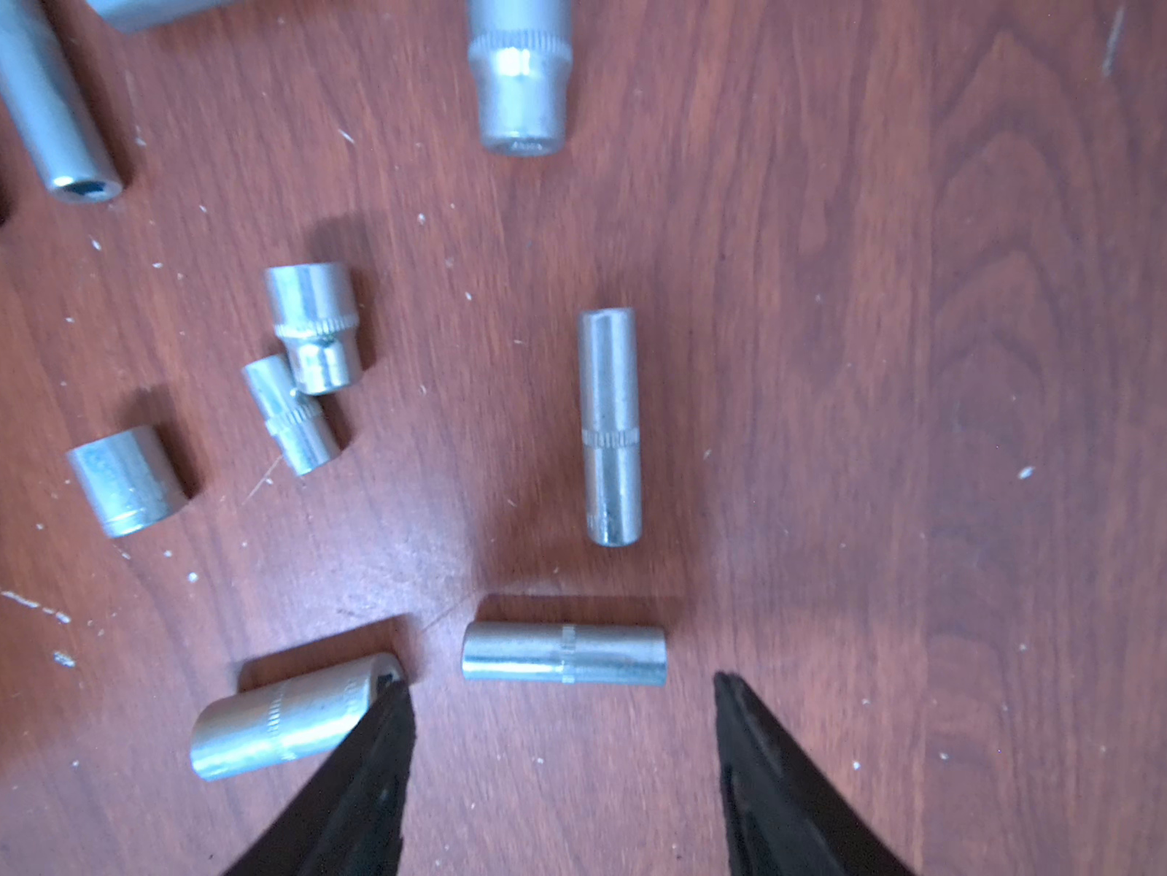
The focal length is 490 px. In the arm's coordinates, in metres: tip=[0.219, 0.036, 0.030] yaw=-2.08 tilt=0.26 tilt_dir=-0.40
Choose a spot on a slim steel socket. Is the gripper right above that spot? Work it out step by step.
Slim steel socket: pixel (564, 654)
Where the gripper would land: (579, 665)
Gap right in the image ~ -0.004 m
Gap up in the image ~ 0.003 m
Image right, in the arm's axes = (cos(yaw), sin(yaw)) = (cos(-2.08), sin(-2.08)) = (-0.487, -0.873)
Image up, in the arm's axes = (-sin(yaw), cos(yaw)) = (0.873, -0.487)
Move = gap right * image right + gap up * image up = -0.004 * (-0.487, -0.873) + 0.003 * (0.873, -0.487) = (0.005, 0.002) m
New position = tip + move = (0.219, 0.036) + (0.005, 0.002) = (0.224, 0.038) m
Distance to move = sqrt(0.005**2 + 0.002**2) = 0.005 m
Lined up (within 0.02 m)? 0.005 < 0.02, so yes
